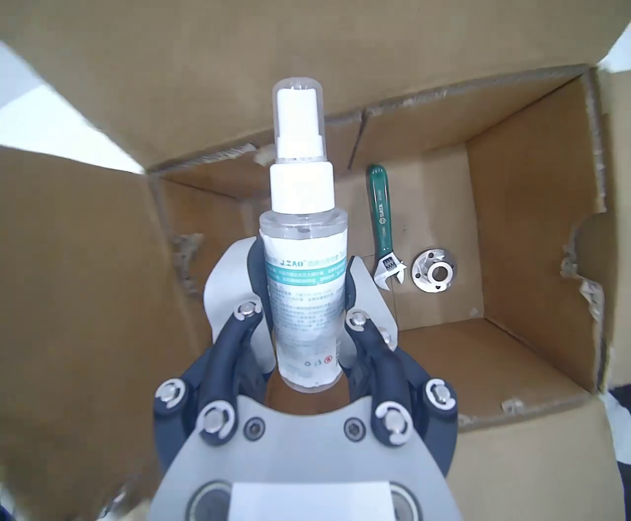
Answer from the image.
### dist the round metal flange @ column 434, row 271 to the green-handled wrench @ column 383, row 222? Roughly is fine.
9 cm.

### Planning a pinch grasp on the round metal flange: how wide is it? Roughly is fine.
5 cm.

